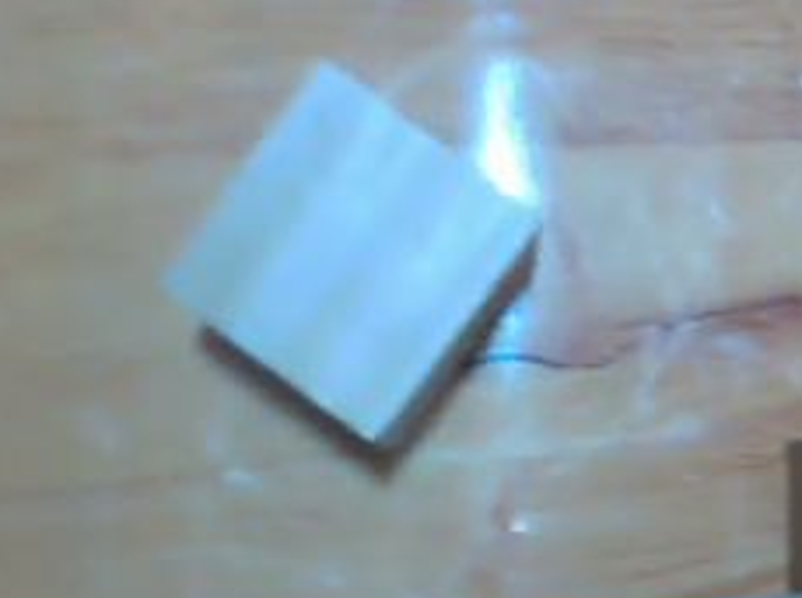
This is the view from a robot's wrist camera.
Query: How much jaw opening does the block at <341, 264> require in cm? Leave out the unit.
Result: 5.9
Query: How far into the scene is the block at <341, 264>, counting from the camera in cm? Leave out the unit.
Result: 33.5
